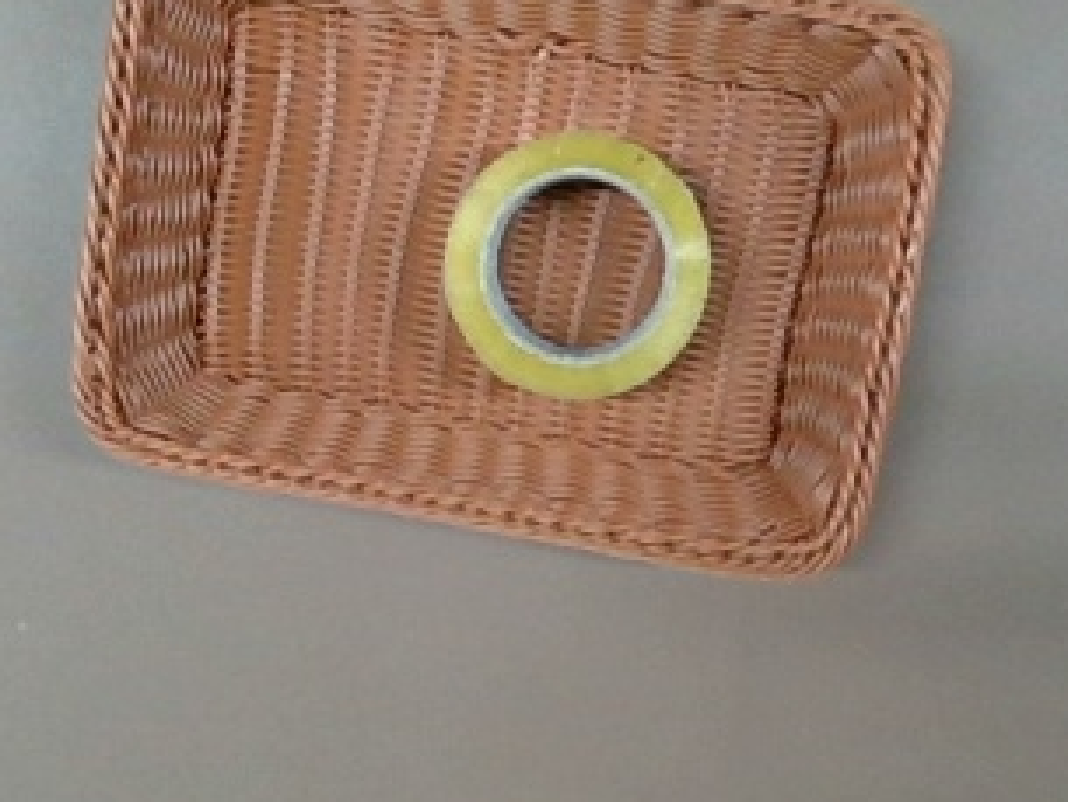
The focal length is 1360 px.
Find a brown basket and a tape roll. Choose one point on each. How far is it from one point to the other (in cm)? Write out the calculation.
Brown basket: at (323, 54), depth: about 61.4 cm
Tape roll: at (526, 358), depth: about 60.6 cm
Difference across the image: about 16.7 cm
Depth difference = 61.4 - 60.6 = 0.8 cm
Distance = sqrt(difference across the image^2 + depth difference^2) = sqrt(16.7^2 + 0.8^2) = 16.7 cm
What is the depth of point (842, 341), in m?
0.60
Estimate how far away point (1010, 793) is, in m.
0.66
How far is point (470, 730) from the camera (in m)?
0.66
